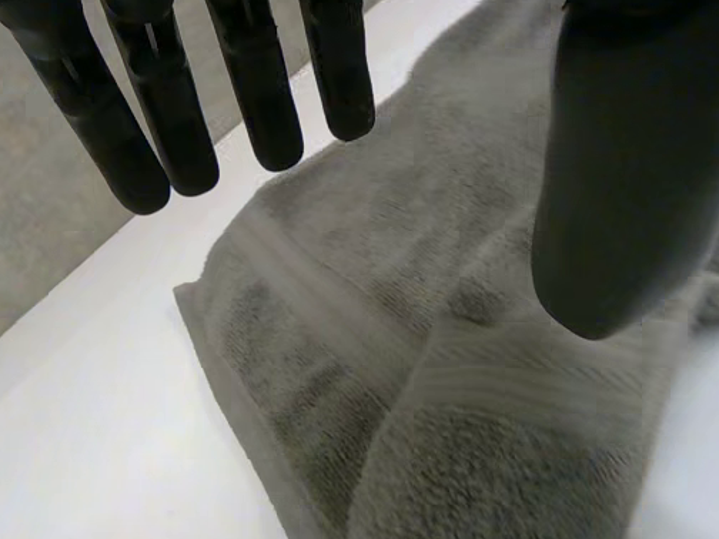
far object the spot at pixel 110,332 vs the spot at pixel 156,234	The spot at pixel 156,234.
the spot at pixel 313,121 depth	58 centimetres.
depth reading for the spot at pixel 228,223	51 centimetres.
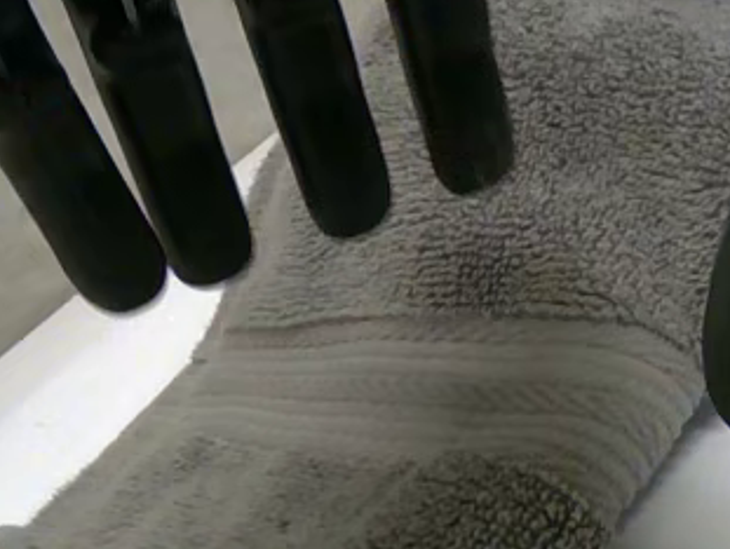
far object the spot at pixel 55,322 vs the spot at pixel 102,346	The spot at pixel 55,322.
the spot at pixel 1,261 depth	66 centimetres.
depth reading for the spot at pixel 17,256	67 centimetres.
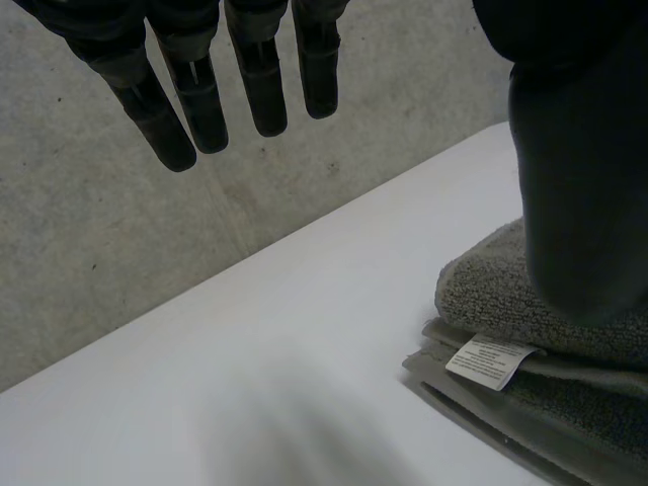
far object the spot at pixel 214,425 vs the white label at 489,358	The spot at pixel 214,425.
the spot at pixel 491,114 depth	91 centimetres.
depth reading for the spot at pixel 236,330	48 centimetres.
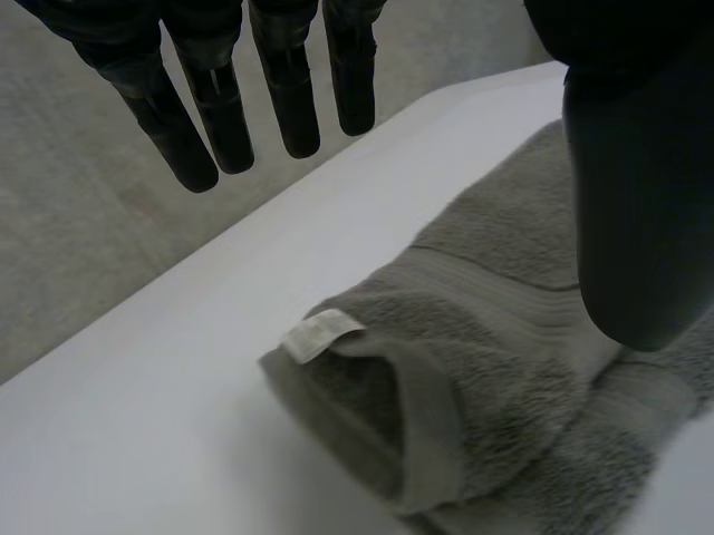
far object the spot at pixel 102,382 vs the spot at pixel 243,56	The spot at pixel 243,56.
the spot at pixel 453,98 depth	77 centimetres.
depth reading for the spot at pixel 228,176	67 centimetres.
